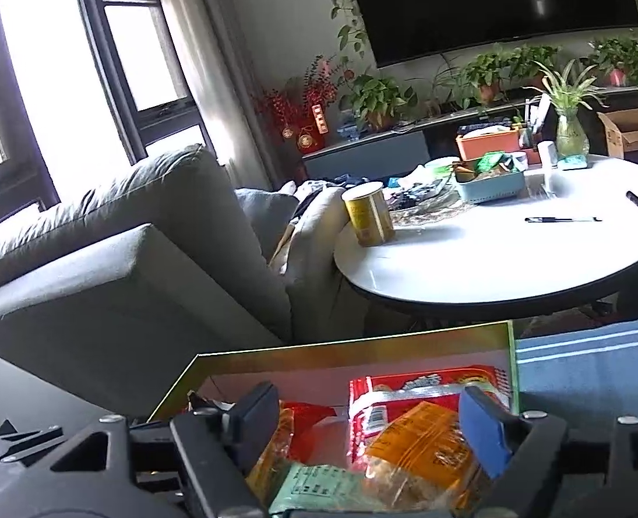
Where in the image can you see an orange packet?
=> 423,455
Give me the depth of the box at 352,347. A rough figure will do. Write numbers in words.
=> Thirty-two centimetres.
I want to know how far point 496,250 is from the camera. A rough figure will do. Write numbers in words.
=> Seventy centimetres.
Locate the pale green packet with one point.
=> 317,487
